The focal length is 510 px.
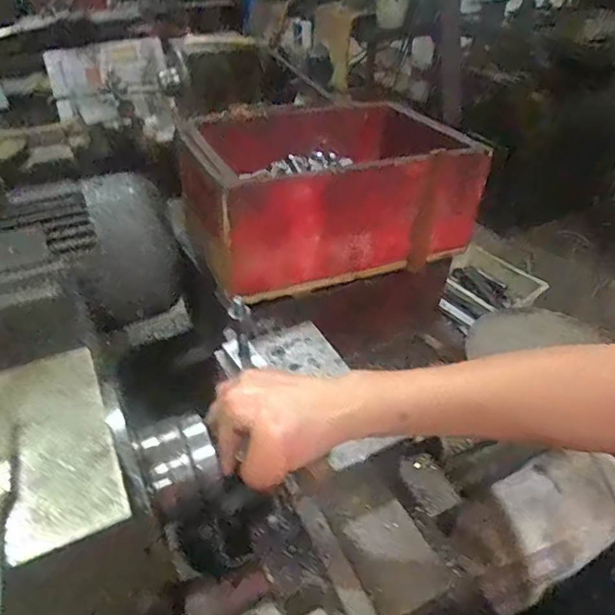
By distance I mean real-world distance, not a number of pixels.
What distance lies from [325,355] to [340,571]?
0.681 feet

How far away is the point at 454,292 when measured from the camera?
3.001ft

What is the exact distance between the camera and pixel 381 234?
0.669 meters

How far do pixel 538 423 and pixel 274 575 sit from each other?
0.245 m

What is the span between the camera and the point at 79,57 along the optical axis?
2.503m

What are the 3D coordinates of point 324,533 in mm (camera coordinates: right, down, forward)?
(14, 179, 407)

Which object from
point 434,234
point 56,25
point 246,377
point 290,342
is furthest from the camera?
point 56,25

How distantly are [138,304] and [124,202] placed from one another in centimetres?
12.7

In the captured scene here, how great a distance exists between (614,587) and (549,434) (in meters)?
0.375

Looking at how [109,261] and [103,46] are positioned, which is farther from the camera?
[103,46]

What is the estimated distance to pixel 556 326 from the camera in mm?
655

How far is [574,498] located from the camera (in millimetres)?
594

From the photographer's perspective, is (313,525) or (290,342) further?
(290,342)

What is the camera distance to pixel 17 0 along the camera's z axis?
7.584ft

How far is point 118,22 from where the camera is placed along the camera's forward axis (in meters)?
2.495

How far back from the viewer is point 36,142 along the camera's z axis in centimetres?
121.5

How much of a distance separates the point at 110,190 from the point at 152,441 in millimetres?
363

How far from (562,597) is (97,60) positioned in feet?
9.233

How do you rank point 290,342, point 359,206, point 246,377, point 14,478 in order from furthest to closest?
point 359,206 > point 290,342 > point 246,377 > point 14,478

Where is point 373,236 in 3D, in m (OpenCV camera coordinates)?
(0.085, -0.091, 0.662)

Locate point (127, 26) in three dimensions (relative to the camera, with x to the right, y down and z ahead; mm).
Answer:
(-877, -1366, 2504)

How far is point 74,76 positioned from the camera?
248.6 cm

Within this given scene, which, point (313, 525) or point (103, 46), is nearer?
point (313, 525)
